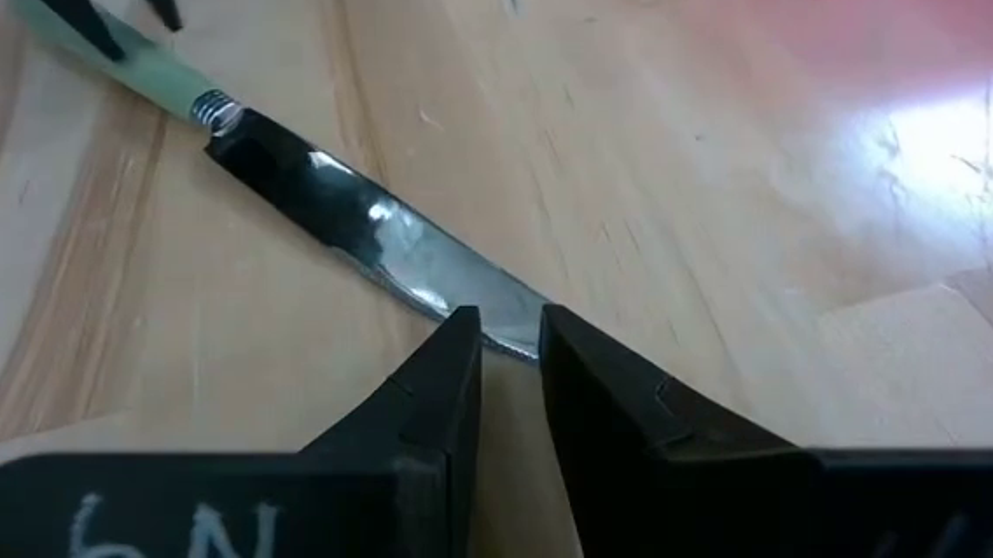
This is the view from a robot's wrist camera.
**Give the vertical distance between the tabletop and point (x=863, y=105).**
Roughly 0 mm.

